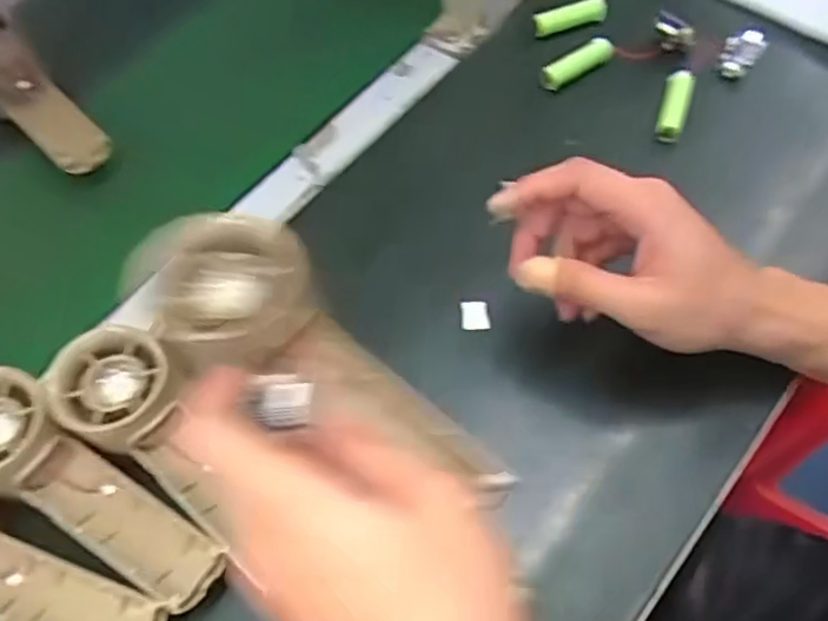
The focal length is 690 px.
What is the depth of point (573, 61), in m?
0.466
